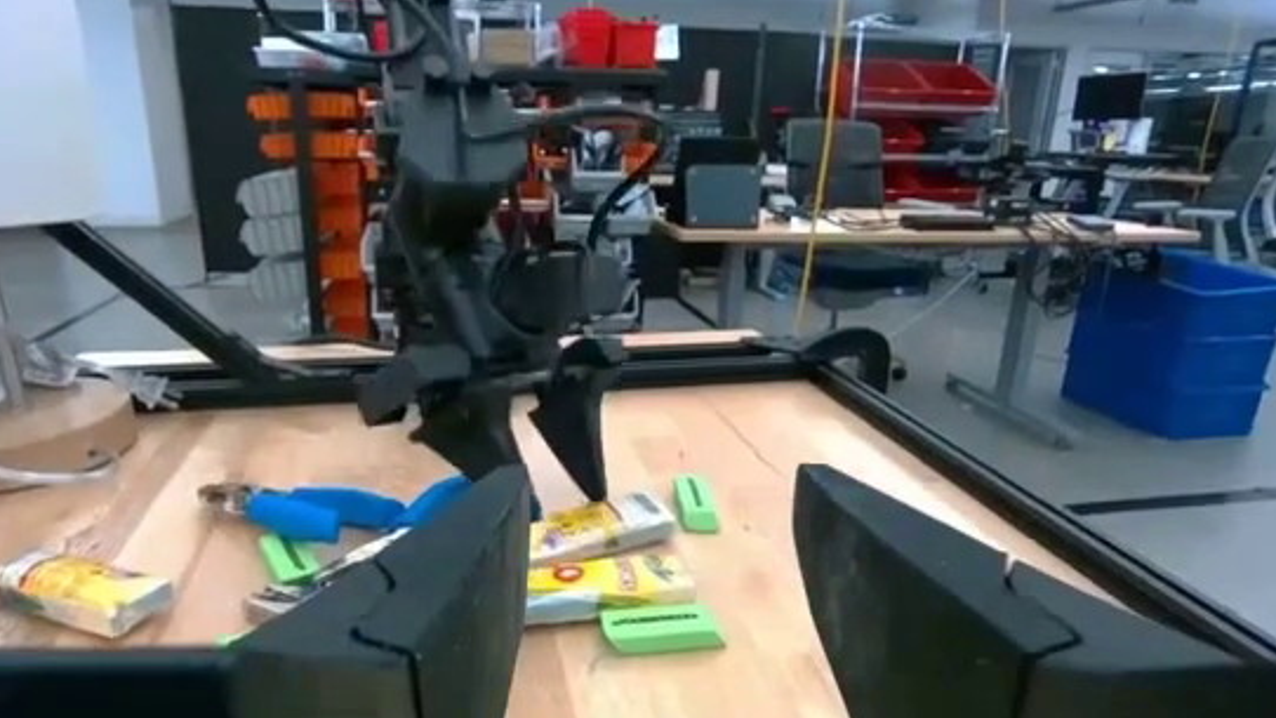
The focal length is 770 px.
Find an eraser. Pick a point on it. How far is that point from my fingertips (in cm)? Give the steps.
Where the fingertips would meet: at (661, 497), depth: about 10.9 cm
Eraser: at (665, 629), depth: about 35.9 cm
Ahead = object depth - fingertip depth = 35.9 - 10.9 = 25.0 cm
Right of the fingertips: about 2.6 cm
Down from the fingertips: about 10.5 cm
Straight-line distance = sqrt(ahead^2 + right^2 + down^2) = sqrt(25.0^2 + 2.6^2 + 10.5^2) = 27.2 cm
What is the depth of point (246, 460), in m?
0.55
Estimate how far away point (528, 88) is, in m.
2.22
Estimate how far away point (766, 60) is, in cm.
513.4
